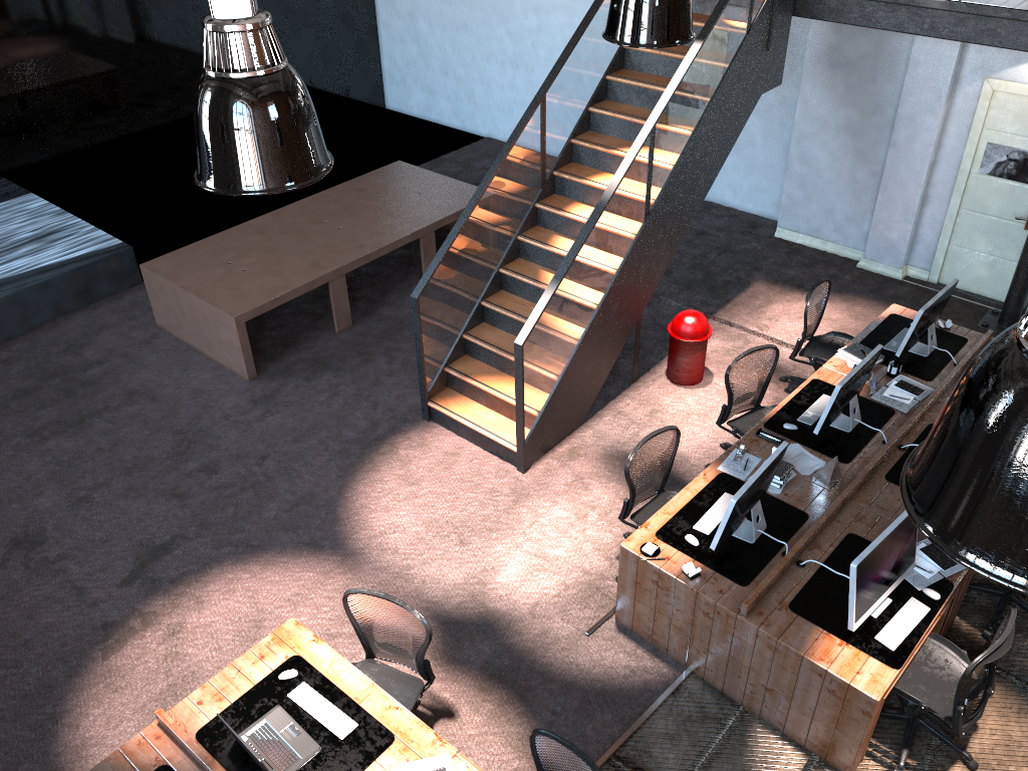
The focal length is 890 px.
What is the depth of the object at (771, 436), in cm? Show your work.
Opposite edges: (758, 430), (780, 443)
Physical span ≈ 19.1 cm
Apparent span = √((780 − 758)² + (443 − 430)²) = 26 px
Distance from the camera = focal length × physical span / apparent span = 890 × 19.1 / 26 = 653.8 cm
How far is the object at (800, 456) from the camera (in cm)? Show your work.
Opposite edges: (780, 443), (818, 469)
Physical span ≈ 32.8 cm
Apparent span = √((818 − 780)² + (469 − 443)²) = 46 px
Distance from the camera = focal length × physical span / apparent span = 890 × 32.8 / 46 = 634.6 cm
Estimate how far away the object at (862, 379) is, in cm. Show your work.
Opposite edges: (869, 367), (868, 394)
Physical span ≈ 21.9 cm
Apparent span = √((869 − 868)² + (394 − 367)²) = 27 px
Distance from the camera = focal length × physical span / apparent span = 890 × 21.9 / 27 = 721.9 cm
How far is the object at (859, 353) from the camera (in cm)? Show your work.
Opposite edges: (835, 354), (882, 347)
Physical span ≈ 40.3 cm
Apparent span = √((882 − 835)² + (354 − 347)²) = 48 px
Distance from the camera = focal length × physical span / apparent span = 890 × 40.3 / 48 = 747.2 cm
